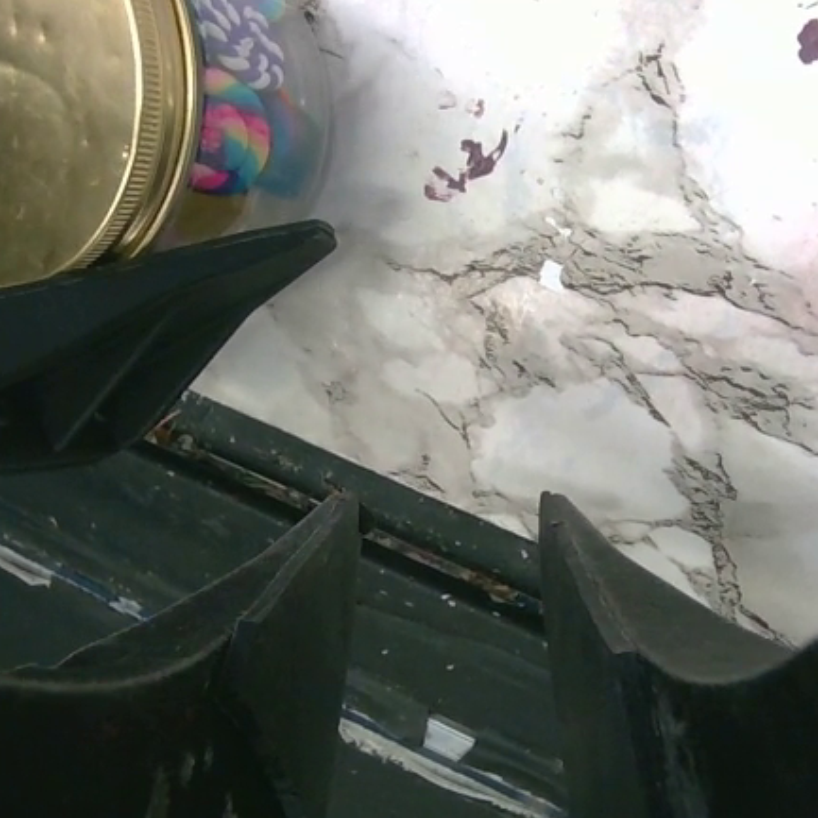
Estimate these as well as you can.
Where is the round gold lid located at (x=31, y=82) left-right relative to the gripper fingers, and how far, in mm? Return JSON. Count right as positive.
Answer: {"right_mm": -73}
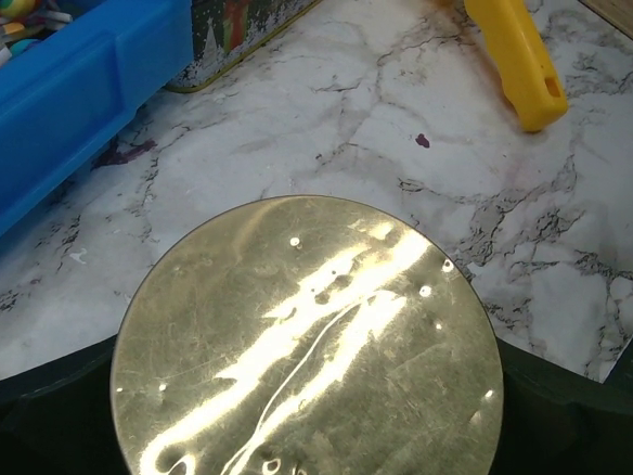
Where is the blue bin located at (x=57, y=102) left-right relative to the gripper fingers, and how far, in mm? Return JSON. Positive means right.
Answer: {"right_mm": -77}
